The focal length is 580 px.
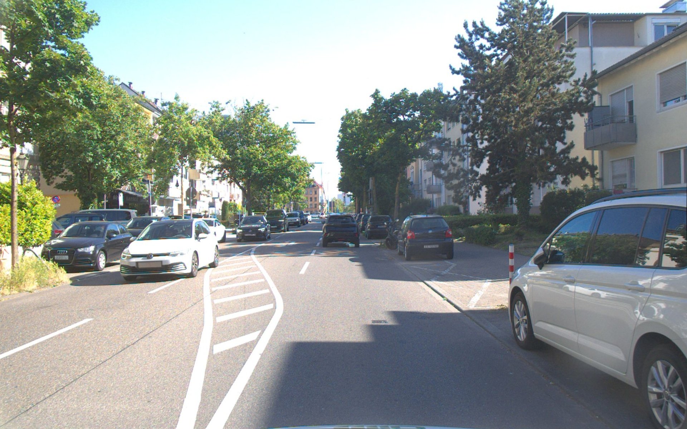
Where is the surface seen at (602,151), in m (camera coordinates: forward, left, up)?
(29.55, -12.98, 2.91)

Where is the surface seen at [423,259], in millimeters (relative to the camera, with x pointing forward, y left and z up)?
(19409, -2499, -1540)

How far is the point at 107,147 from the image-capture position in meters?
35.8

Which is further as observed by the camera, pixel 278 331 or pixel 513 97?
pixel 513 97

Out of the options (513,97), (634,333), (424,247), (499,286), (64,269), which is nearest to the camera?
(634,333)

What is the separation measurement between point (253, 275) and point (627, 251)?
11.0 metres

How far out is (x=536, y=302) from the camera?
20.3ft

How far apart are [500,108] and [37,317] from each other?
68.2ft

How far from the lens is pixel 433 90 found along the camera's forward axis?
84.3 feet

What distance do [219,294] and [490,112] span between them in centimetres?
1779

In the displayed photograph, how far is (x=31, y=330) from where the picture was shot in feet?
26.9

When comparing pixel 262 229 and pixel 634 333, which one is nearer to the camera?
pixel 634 333

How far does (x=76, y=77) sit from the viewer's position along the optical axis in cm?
1280

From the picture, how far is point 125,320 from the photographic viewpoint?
847 cm

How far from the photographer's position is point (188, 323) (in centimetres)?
812

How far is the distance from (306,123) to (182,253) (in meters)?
29.5

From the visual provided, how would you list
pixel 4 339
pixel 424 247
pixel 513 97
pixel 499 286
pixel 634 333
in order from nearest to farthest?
pixel 634 333
pixel 4 339
pixel 499 286
pixel 424 247
pixel 513 97

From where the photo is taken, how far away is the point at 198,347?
22.0ft

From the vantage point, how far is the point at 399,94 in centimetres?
2580

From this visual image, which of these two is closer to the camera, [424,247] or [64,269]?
[64,269]

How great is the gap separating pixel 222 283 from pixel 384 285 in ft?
11.8

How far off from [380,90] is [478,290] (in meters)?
15.6

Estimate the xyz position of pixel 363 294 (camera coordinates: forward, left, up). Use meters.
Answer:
(11.20, -0.28, -1.54)
